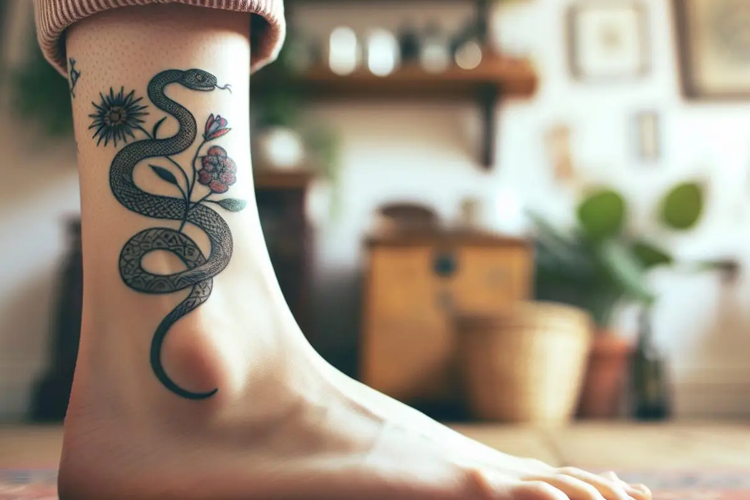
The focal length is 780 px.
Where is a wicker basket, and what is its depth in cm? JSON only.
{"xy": [523, 362], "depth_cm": 178.2}
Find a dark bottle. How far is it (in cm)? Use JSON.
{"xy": [649, 374], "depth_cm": 207.8}
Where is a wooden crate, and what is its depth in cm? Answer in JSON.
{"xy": [430, 306], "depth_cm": 192.6}
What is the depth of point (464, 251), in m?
1.954
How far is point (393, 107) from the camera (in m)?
2.415
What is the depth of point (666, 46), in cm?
247.3
